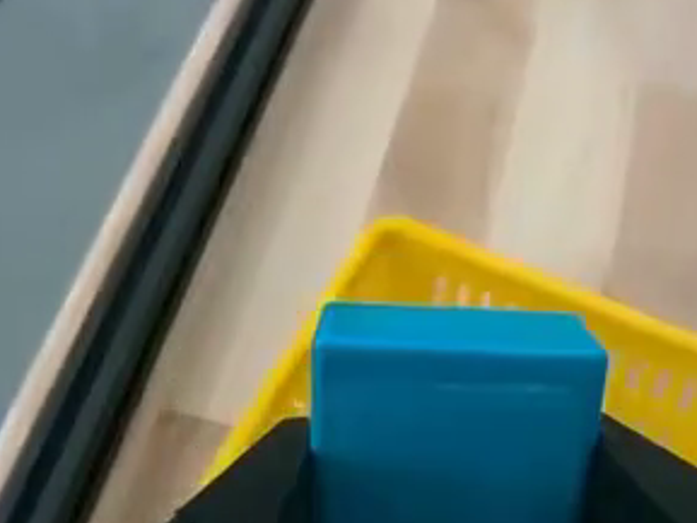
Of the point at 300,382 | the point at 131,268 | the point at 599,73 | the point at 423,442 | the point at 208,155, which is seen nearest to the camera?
the point at 423,442

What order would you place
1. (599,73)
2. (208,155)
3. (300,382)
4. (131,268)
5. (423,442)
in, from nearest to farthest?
(423,442)
(300,382)
(131,268)
(208,155)
(599,73)

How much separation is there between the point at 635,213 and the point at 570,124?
0.147ft

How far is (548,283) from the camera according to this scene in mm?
196

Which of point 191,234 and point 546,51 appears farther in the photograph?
point 546,51

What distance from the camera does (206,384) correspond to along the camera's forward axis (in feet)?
0.82

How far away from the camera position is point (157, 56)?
1.59 metres

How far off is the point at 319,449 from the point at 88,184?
4.705 feet

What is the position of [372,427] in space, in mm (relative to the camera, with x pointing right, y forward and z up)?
(3, 88, -19)

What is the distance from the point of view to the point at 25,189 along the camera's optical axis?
4.742 ft

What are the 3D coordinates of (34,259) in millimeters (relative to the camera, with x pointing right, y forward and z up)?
(-536, 1361, 2)

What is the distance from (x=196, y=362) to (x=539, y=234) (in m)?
0.12

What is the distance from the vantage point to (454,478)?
0.290 ft

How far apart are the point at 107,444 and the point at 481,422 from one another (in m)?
0.18

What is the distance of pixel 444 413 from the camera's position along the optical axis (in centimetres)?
8.7

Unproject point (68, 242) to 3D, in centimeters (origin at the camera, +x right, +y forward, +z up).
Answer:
(-48.1, 137.2, 3.1)

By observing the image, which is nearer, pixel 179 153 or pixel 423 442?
pixel 423 442

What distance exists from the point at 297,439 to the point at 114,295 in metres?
0.17

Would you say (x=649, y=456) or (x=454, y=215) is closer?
(x=649, y=456)

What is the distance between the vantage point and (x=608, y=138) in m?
0.28

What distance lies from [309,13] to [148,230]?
0.13 meters

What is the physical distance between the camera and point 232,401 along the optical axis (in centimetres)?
24.7

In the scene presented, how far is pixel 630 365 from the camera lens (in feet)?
0.63
